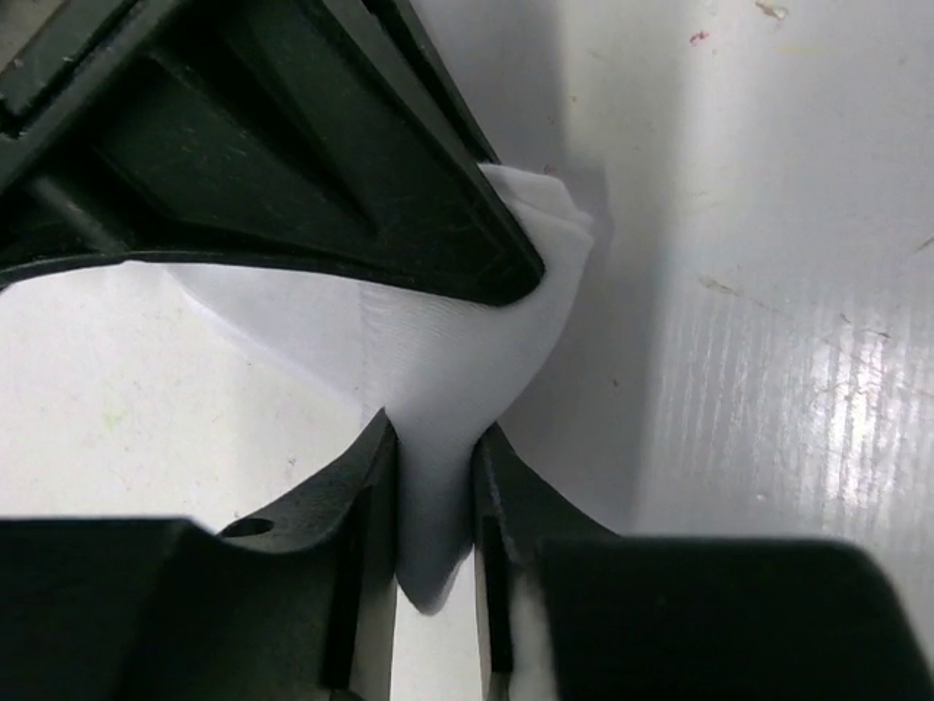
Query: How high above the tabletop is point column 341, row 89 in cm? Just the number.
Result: 6.3
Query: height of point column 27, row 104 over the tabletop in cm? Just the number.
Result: 8.7
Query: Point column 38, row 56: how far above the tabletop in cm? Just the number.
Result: 8.8
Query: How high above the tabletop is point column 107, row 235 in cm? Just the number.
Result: 7.3
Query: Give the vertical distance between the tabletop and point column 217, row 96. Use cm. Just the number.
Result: 7.2
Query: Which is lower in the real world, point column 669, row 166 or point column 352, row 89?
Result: point column 669, row 166
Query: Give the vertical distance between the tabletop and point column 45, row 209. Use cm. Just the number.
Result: 7.8
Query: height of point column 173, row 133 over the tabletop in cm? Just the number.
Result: 7.1
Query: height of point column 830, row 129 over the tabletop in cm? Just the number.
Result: 0.0
